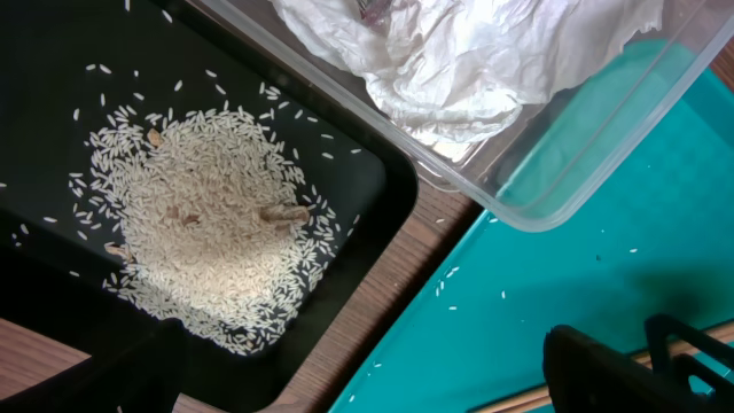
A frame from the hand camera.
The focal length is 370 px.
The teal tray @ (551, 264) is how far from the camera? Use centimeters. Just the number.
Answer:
27.2
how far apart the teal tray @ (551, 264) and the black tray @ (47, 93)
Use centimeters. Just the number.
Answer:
33.4
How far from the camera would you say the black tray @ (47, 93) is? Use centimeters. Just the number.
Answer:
20.2
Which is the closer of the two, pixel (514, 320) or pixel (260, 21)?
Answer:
pixel (260, 21)
